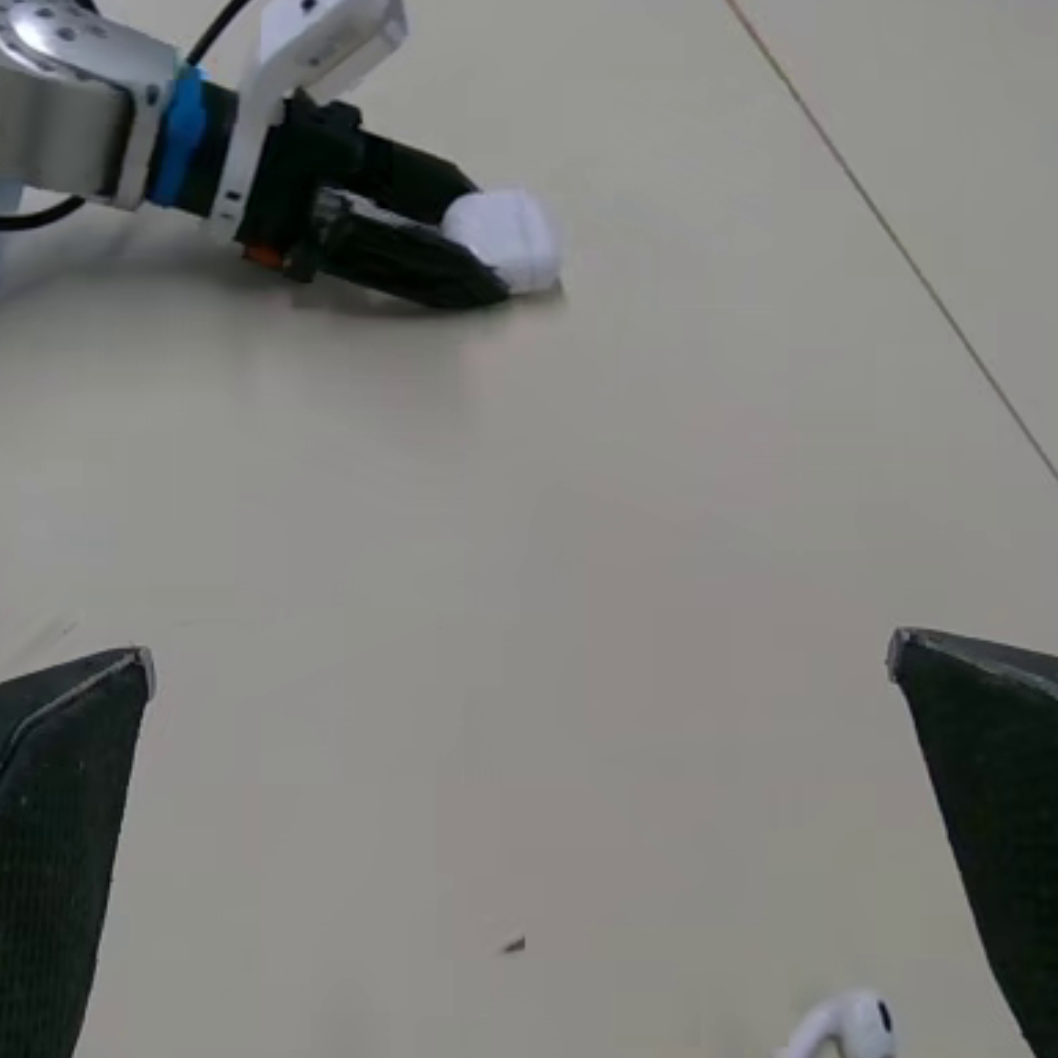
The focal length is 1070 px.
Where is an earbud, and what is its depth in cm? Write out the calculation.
Position in the image: (856, 1018)
Endpoints: (775, 1050), (891, 1024)
Span in pixels = sqrt((891 - 775)^2 + (1050 - 1024)^2) = 119 px
Actual span: about 2.9 cm
Depth = focal length * actual span / span in pixels = 1070 * 2.9 / 119 = 26.1 cm
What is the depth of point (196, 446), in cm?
36.2
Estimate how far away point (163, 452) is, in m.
0.358
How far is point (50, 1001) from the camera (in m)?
0.077
